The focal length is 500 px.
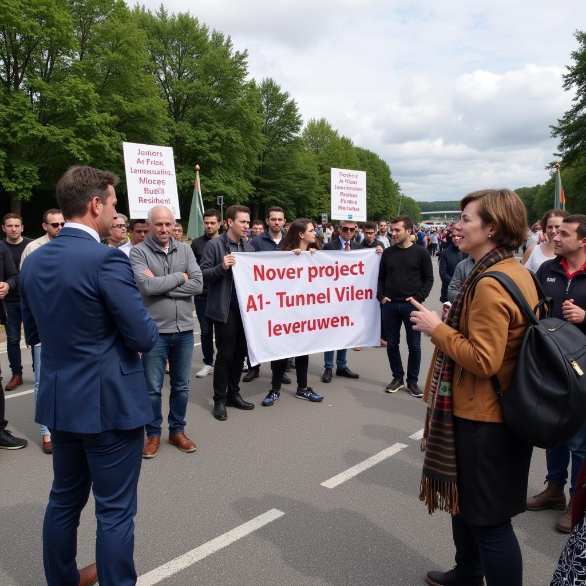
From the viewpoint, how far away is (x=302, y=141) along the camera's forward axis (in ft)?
192

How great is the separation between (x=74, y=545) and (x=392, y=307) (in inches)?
173

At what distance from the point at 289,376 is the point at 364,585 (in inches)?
172

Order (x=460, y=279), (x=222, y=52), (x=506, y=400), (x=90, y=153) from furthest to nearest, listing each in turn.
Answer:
1. (x=222, y=52)
2. (x=90, y=153)
3. (x=460, y=279)
4. (x=506, y=400)

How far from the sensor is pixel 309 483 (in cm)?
378

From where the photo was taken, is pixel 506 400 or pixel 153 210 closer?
pixel 506 400

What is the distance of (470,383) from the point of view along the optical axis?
2.14 meters

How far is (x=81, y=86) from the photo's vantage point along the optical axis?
25.7 meters

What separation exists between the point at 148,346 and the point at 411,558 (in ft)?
6.44

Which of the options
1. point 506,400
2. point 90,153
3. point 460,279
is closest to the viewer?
point 506,400

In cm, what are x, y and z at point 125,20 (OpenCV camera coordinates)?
(-1051, -1703, 3127)

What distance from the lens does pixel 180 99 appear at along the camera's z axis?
40875mm

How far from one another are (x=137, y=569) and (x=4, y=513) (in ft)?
3.99

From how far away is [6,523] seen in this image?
324 centimetres

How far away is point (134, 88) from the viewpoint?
103ft

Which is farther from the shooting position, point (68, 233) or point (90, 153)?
point (90, 153)

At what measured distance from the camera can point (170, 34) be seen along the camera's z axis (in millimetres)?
40281

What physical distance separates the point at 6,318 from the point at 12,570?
10.3 feet

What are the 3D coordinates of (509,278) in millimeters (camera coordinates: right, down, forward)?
(875, -59, 2023)

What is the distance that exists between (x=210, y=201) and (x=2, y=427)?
3815cm

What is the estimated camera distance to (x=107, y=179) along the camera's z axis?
2.31 m

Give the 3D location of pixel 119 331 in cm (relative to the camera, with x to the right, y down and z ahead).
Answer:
(-78, 17, 224)

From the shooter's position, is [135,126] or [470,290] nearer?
[470,290]
